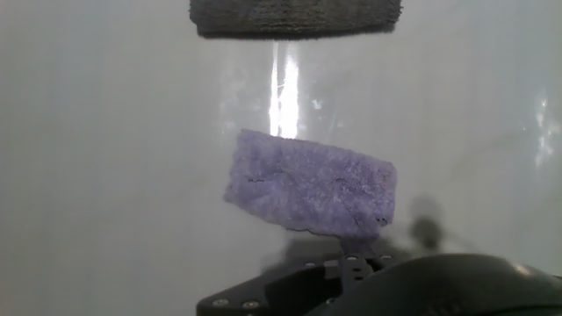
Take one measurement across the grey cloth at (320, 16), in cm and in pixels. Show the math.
Actual size ≈ 18.7 cm
Endpoints: (190, 16), (399, 16)
Apparent size = 399 - 190 = 209 px
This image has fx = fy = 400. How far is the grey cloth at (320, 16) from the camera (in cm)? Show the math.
Depth = focal length · actual size / apparent size = 400 · 18.7 / 209 = 35.8 cm
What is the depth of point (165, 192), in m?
0.384
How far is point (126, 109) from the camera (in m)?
0.388
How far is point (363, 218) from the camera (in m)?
0.350
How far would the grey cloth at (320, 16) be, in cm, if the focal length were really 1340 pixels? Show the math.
Depth = focal length · actual size / apparent size = 1340 · 18.7 / 209 = 119.9 cm
